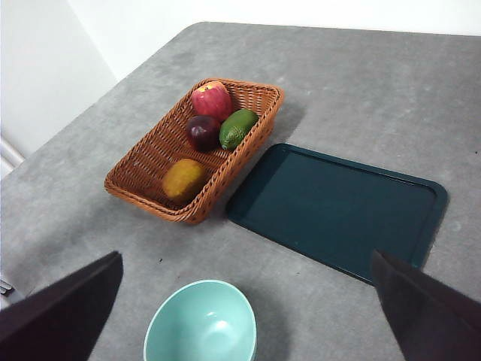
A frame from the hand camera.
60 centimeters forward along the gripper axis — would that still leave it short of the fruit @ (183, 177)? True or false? False.
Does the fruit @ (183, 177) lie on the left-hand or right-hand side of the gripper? Left.
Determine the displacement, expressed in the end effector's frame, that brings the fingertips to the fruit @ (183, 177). 9.3 centimeters to the left, then 10.6 centimeters down, then 36.3 centimeters forward.
